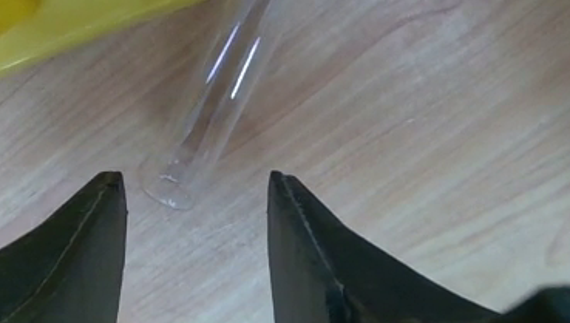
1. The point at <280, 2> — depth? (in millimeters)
Estimated at 155 mm.
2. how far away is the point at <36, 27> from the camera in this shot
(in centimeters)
I'd estimate 14 cm.
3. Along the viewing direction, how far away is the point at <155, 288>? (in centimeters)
About 18 cm from the camera.
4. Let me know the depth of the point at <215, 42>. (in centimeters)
Somewhere near 16 cm.
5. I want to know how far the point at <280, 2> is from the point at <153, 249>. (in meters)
roughly 0.07 m
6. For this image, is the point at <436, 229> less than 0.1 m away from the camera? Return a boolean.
False
